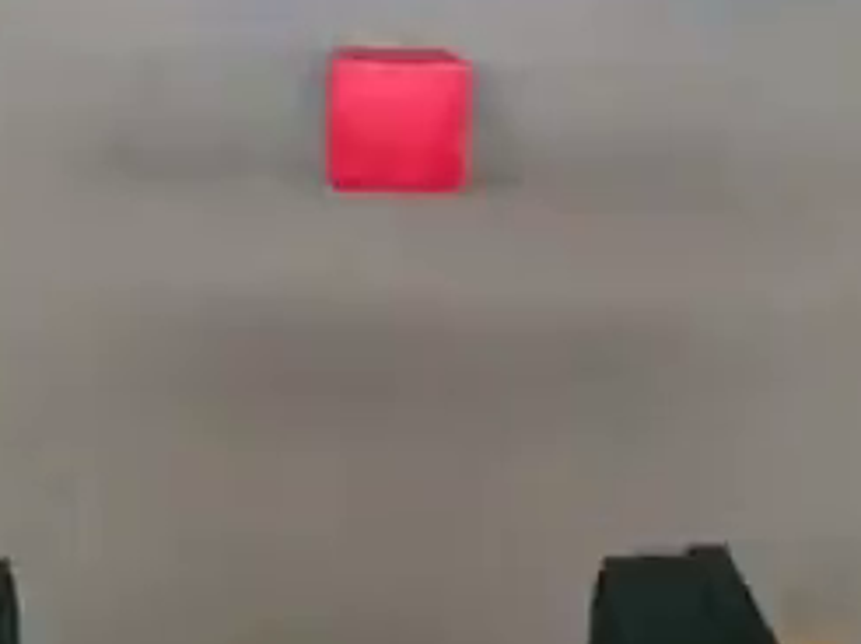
[request] To grasp the red cube, what opening width is needed in cm?
[reply] 5.1
